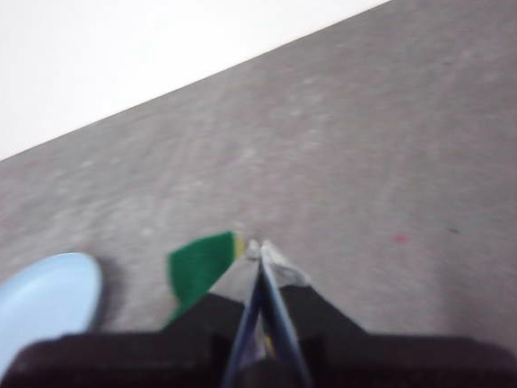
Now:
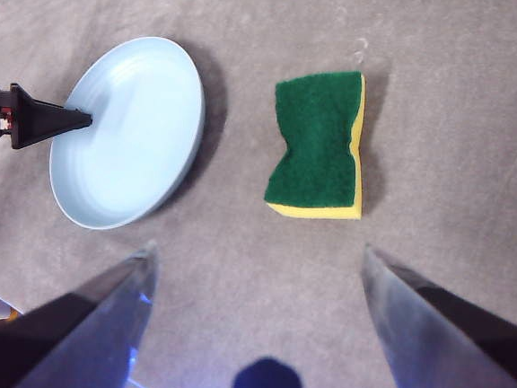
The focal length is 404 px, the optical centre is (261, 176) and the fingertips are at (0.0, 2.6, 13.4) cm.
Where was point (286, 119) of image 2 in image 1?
[177, 276]
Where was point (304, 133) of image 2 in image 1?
[192, 281]
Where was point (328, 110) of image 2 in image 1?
[209, 261]
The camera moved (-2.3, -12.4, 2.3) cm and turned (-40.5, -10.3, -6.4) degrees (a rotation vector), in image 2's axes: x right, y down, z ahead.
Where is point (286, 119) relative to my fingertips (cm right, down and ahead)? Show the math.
Match in image 1: (177, 276)
Lens distortion: small
With the camera's turn undone = (177, 276) rotated by (40.5, 10.3, 6.4) degrees = (256, -32)
Shift in y = -32 - 119 = -151 px
Pixels from centre = -32 - 176 = -208 px
Depth = (focal length * move down - pixels from centre * move ahead) / shift = (404 * (-12.4) - (-208) * 2.3) / (-151) = (-5009.6 - (-478.4)) / (-151) = -4531.2 / (-151) = 30.0 cm
Right of the camera = (x - centre x) * depth / focal length = (286 - 261) * 30.0 / 404 = 1.9 cm
Down from the camera = (y - centre y) * depth / focal length = (119 - 176) * 30.0 / 404 = -4.2 cm
Offset = (right, down, depth) - fingertips = (1.9, -4.2, 30.0) - (0.0, 2.6, 13.4) = (1.9, -6.8, 16.6) cm
Would the fingertips close on that exact spot? no
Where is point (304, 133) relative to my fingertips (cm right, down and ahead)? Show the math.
Match in image 1: (192, 281)
Lens distortion: small
With the camera's turn undone = (192, 281) rotated by (40.5, 10.3, 6.4) degrees = (271, -25)
Shift in y = -25 - 133 = -158 px
Pixels from centre = -25 - 176 = -201 px
Depth = (focal length * move down - pixels from centre * move ahead) / shift = (404 * (-12.4) - (-201) * 2.3) / (-158) = (-5009.6 - (-462.3)) / (-158) = -4547.3 / (-158) = 28.8 cm
Right of the camera = (x - centre x) * depth / focal length = (304 - 261) * 28.8 / 404 = 3.1 cm
Down from the camera = (y - centre y) * depth / focal length = (133 - 176) * 28.8 / 404 = -3.1 cm
Offset = (right, down, depth) - fingertips = (3.1, -3.1, 28.8) - (0.0, 2.6, 13.4) = (3.1, -5.7, 15.4) cm
Would the fingertips close on that exact spot? no
